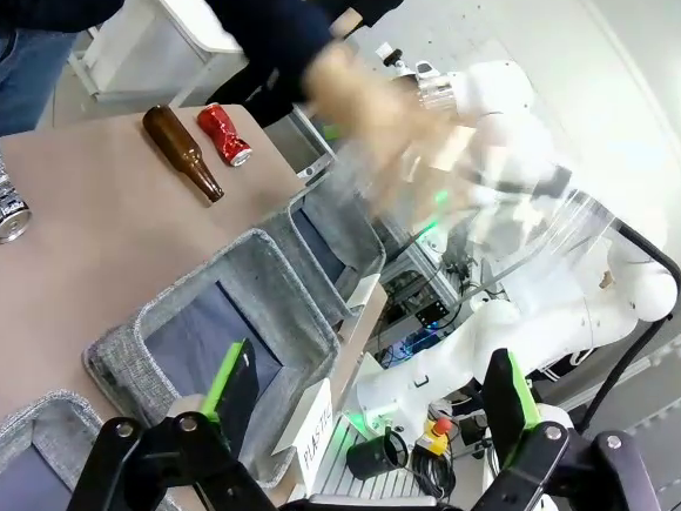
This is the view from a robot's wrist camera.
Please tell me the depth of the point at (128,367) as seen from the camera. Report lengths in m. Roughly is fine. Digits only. 0.35
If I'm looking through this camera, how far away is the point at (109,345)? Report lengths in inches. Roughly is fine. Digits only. 14
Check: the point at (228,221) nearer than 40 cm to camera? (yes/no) No.
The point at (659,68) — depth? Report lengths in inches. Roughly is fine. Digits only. 81
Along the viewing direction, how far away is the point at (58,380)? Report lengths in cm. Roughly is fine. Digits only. 35
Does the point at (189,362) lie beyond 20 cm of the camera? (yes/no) Yes.
